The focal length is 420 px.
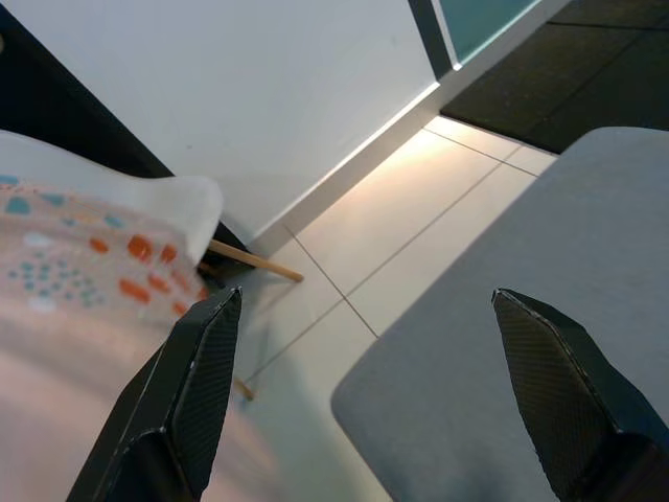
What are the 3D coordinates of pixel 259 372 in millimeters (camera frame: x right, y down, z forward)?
(-208, 345, 1112)

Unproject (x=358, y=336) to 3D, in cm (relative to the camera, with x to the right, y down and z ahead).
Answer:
(5.0, 23.0, 103.9)

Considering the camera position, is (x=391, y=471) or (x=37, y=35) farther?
(x=37, y=35)

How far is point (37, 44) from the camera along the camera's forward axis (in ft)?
2.962

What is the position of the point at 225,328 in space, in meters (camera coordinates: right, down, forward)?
(-0.025, 0.019, 0.094)

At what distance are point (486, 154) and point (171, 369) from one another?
4.348 ft

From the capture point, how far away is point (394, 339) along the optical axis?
1.858 ft

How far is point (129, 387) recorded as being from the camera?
7.3 centimetres

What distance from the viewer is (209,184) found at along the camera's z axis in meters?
1.018

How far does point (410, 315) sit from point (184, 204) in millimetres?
640

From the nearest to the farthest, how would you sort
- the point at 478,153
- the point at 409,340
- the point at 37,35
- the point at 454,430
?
the point at 454,430, the point at 409,340, the point at 37,35, the point at 478,153

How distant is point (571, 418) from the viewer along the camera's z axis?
0.077 meters

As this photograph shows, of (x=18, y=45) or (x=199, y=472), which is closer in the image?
(x=199, y=472)

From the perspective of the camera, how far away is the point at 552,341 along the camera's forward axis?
8.5 cm

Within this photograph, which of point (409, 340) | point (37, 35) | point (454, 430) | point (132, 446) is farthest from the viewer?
point (37, 35)

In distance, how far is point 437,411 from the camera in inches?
18.43

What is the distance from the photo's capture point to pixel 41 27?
0.889 meters

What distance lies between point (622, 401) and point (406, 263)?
1.069 meters

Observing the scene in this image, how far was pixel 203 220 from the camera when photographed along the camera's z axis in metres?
0.921

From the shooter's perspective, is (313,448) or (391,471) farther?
(313,448)

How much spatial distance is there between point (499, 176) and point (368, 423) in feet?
2.943

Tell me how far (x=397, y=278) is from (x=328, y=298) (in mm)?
206

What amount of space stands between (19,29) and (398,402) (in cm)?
105.2
